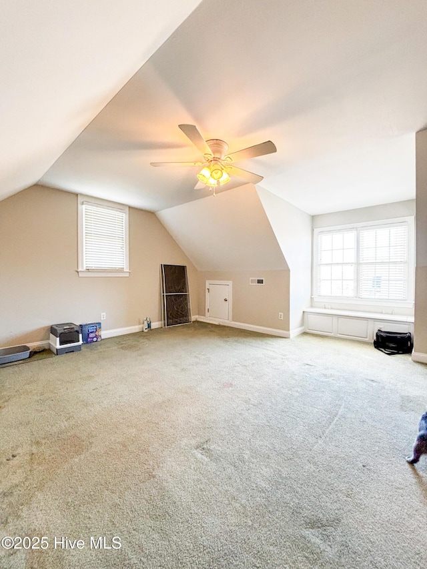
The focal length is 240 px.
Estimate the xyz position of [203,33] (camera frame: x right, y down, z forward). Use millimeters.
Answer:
(-56, -1463, 1392)

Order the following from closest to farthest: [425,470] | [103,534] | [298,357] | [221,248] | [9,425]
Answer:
[103,534]
[425,470]
[9,425]
[298,357]
[221,248]

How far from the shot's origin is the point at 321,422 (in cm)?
198

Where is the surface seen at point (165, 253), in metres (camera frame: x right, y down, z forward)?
(-1.11, -0.72, 5.51)

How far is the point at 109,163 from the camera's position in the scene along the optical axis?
2.99 metres

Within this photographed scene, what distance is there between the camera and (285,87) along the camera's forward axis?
179 centimetres

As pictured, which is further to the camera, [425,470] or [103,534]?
[425,470]

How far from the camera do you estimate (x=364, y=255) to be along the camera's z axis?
477 centimetres

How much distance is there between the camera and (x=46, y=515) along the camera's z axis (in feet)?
3.92

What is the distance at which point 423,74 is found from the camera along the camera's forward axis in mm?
1701

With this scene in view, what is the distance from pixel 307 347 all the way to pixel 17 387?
3.93 m

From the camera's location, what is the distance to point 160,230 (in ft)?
17.7

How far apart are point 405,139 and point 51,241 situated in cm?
493

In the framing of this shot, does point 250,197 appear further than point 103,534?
Yes

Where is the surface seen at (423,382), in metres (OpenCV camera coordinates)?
(2.36, 1.10, 2.69)

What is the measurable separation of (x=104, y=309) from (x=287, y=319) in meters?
3.48

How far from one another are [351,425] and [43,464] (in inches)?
88.0

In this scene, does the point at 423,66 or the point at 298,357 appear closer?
the point at 423,66

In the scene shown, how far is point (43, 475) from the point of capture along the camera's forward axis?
1439 millimetres

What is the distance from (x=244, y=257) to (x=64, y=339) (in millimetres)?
3502

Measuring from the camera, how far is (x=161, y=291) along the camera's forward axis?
5465 millimetres

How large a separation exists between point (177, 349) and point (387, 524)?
309cm

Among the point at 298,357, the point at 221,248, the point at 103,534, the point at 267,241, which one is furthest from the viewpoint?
the point at 221,248
